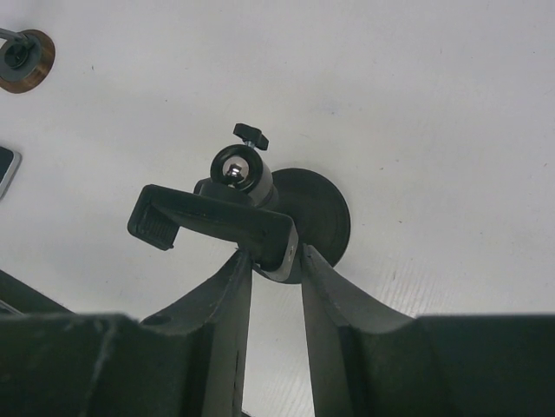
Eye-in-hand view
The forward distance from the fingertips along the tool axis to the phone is 23.4 centimetres.
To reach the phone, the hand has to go left.
